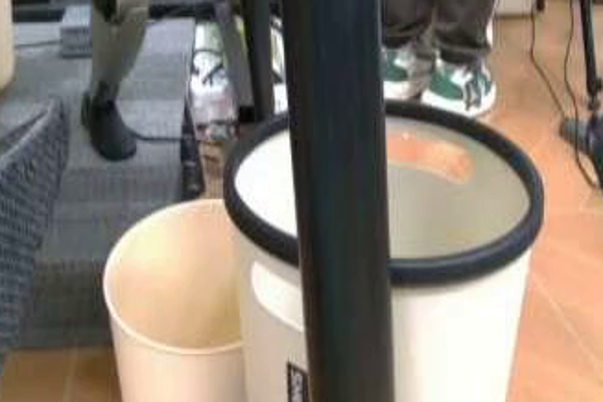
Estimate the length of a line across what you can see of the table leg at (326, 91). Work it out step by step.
Physical span ≈ 4.4 cm
Edge pixels: (288, 94), (382, 89)
Span in the image = sqrt((382 - 288)^2 + (94 - 89)^2) = 94 px
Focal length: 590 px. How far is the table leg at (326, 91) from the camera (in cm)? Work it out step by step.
Depth = focal length * physical span / span in the image = 590 * 4.4 / 94 = 27.6 cm
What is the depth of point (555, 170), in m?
1.363
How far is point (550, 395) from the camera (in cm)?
86.4
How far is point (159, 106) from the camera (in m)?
1.343
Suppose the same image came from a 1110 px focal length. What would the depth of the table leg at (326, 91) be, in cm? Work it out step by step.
Depth = focal length * physical span / span in the image = 1110 * 4.4 / 94 = 52.0 cm
